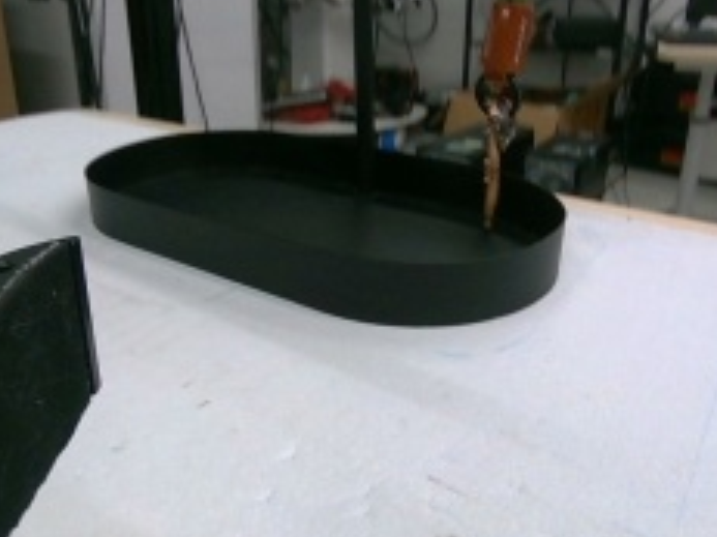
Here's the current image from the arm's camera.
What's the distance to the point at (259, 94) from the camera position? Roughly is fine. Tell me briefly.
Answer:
2.5 m, roughly.
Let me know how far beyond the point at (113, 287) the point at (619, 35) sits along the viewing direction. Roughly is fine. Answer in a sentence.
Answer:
It's 2.3 m deeper.
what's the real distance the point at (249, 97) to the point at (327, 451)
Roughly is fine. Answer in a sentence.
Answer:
The distance is about 2.4 m.
